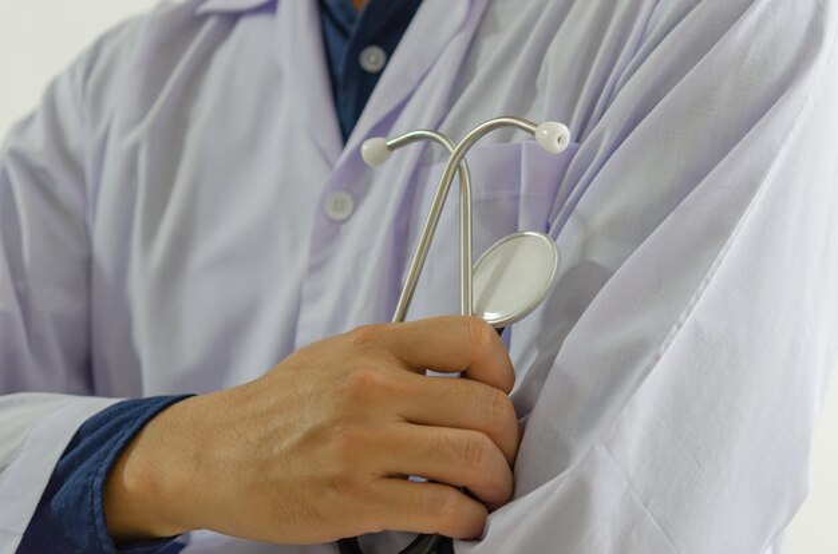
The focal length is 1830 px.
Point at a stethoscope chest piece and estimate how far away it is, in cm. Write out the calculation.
Location: (514, 277)
Endpoints: (482, 317), (546, 236)
Span in pixels = sqrt((546 - 482)^2 + (317 - 236)^2) = 103 px
Actual span: about 4.2 cm
Distance from the camera = focal length * actual span / span in pixels = 1830 * 4.2 / 103 = 74.6 cm
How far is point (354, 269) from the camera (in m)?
0.853
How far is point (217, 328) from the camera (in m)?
0.900
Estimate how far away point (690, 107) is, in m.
0.738
